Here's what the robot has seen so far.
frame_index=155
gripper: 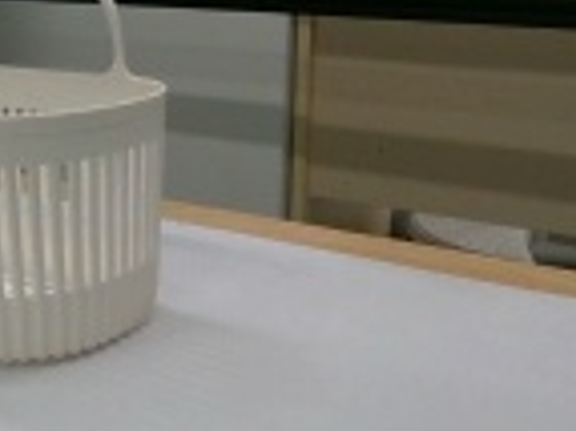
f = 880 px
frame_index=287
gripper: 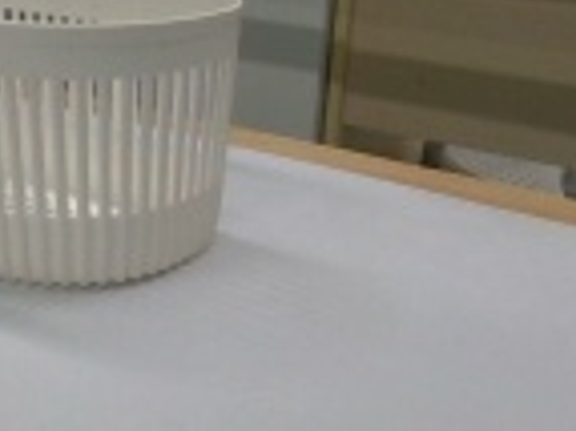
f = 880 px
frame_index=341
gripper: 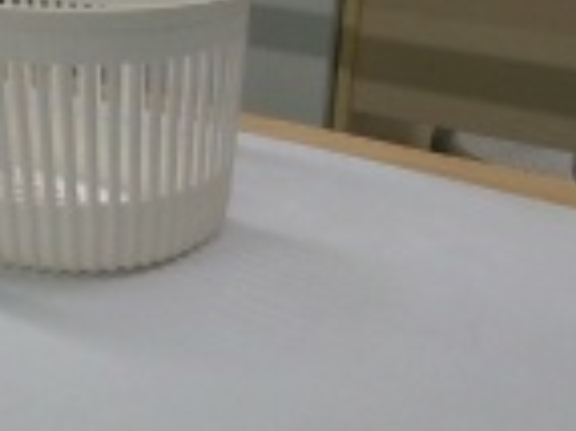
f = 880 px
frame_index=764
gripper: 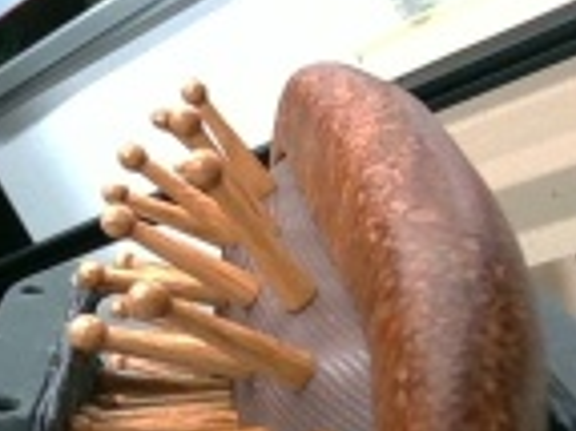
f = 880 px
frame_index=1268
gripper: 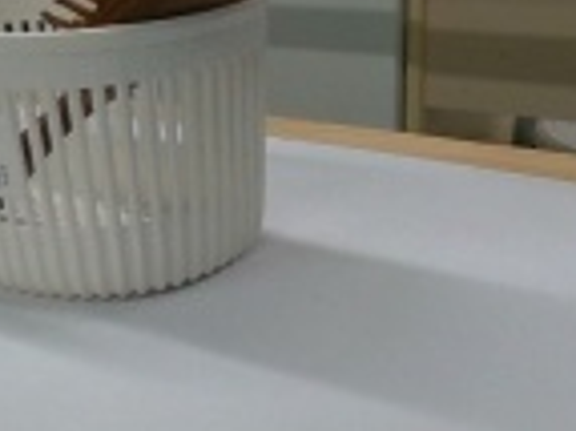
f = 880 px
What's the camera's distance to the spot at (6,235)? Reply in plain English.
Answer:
The distance between the lens and the spot at (6,235) is 31cm.
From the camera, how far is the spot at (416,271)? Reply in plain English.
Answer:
The range from the camera to the spot at (416,271) is 34cm.
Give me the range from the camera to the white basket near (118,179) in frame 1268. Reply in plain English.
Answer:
The white basket near (118,179) in frame 1268 is at a depth of 30cm.
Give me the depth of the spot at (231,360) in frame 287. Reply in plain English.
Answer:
The depth of the spot at (231,360) in frame 287 is 29cm.
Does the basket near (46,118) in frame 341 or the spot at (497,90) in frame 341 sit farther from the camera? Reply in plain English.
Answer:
Of the basket near (46,118) in frame 341 and the spot at (497,90) in frame 341, the one farther from the camera is the spot at (497,90) in frame 341.
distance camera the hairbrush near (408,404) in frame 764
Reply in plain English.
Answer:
Seen from the camera, the hairbrush near (408,404) in frame 764 lies at a depth of 7cm.
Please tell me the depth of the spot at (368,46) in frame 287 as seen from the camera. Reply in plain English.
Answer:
The distance from the camera to the spot at (368,46) in frame 287 comes out to 155cm.
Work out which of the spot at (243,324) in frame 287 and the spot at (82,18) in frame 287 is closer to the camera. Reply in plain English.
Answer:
When the spot at (243,324) in frame 287 and the spot at (82,18) in frame 287 are compared by distance to the camera, the closer is the spot at (243,324) in frame 287.
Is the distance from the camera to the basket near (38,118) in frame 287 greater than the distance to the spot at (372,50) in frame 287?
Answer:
No
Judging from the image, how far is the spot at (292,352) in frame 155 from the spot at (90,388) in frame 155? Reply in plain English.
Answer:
The vector from the spot at (292,352) in frame 155 to the spot at (90,388) in frame 155 has a length of 8cm.
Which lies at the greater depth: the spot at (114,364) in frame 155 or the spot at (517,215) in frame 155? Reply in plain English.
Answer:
Between the spot at (114,364) in frame 155 and the spot at (517,215) in frame 155, the greater distance from the camera belongs to the spot at (517,215) in frame 155.
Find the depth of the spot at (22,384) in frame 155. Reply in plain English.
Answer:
The photo places the spot at (22,384) in frame 155 at a depth of 32cm.
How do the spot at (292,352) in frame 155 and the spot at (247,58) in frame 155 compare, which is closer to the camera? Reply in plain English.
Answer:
When the spot at (292,352) in frame 155 and the spot at (247,58) in frame 155 are compared by distance to the camera, the closer is the spot at (292,352) in frame 155.
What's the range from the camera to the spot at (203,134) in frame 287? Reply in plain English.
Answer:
The spot at (203,134) in frame 287 lies at roughly 33cm from the camera.
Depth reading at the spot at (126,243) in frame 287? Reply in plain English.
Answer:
The camera sees the spot at (126,243) in frame 287 at a depth of 33cm.
